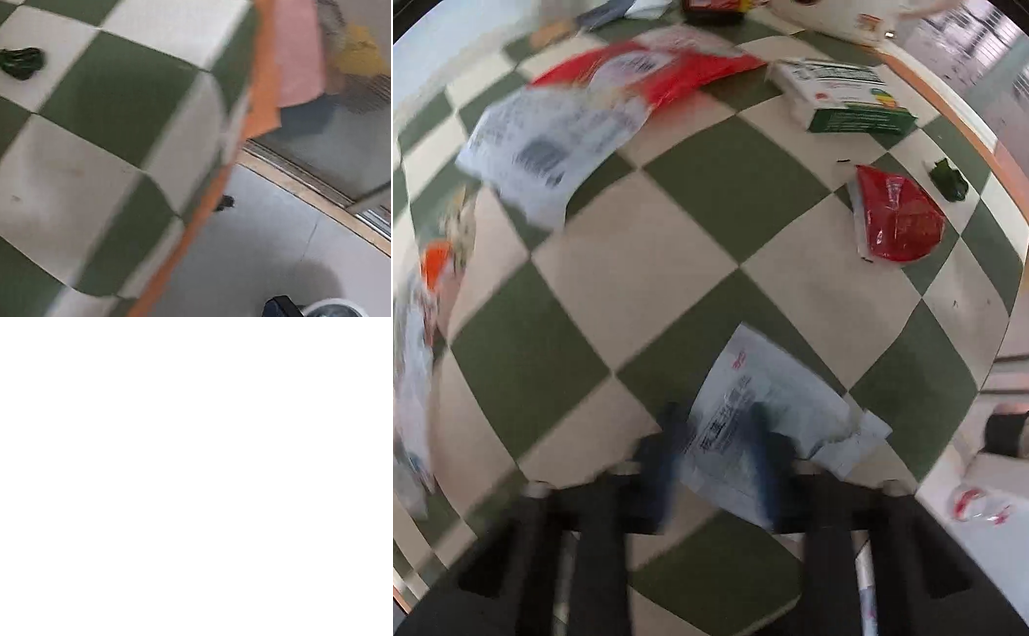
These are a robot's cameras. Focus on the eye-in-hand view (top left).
- the spot at (94, 155) distance from viewpoint: 20.8 centimetres
- the spot at (50, 245) depth value: 19.0 centimetres
- Euclidean the spot at (158, 196)–the spot at (252, 268): 84.6 centimetres
- camera proximity the spot at (84, 173) vs the spot at (252, 268): The spot at (84, 173)
- deeper object, the spot at (323, 104) vs the spot at (158, 196): The spot at (323, 104)
- distance between the spot at (84, 173) and the spot at (50, 245): 4.8 centimetres
